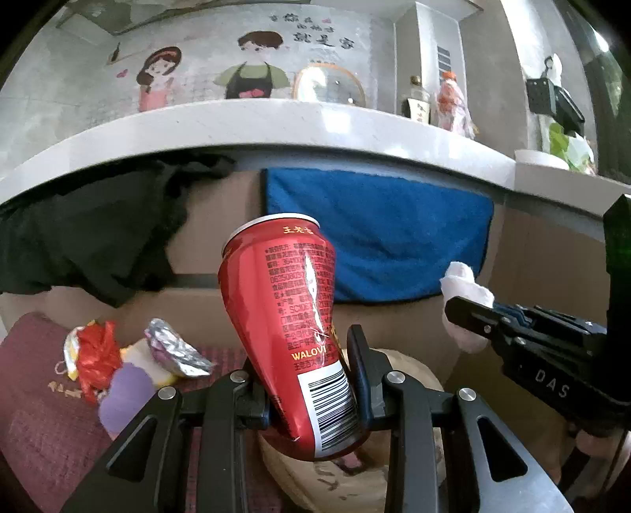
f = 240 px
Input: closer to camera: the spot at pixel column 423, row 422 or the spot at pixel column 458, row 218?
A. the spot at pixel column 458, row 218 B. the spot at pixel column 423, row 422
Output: B.
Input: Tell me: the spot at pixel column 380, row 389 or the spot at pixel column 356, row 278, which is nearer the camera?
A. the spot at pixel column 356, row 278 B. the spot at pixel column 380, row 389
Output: B.
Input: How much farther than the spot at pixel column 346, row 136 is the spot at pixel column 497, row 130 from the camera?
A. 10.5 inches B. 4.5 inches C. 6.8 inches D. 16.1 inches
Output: A.
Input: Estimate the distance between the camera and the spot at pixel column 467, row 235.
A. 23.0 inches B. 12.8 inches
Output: B.
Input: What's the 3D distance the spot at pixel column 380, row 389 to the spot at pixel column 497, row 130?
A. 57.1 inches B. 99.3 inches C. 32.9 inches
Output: C.
